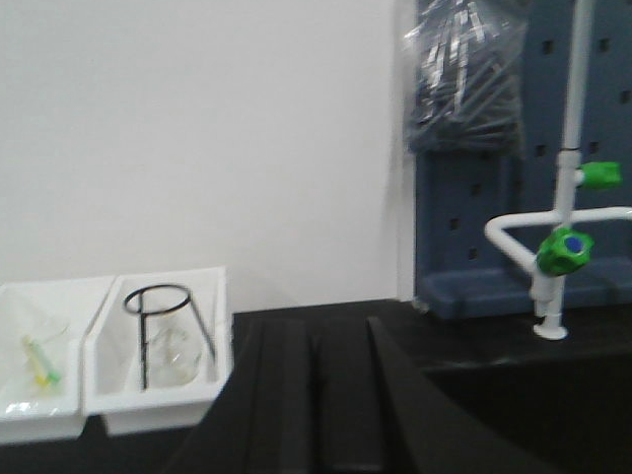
point (292,98)/point (425,405) closer to camera ... point (425,405)
measured distance point (585,131) to point (282,340) (inches) ... 33
nearest to cam (point (585,131)|point (256,362)) ... point (256,362)
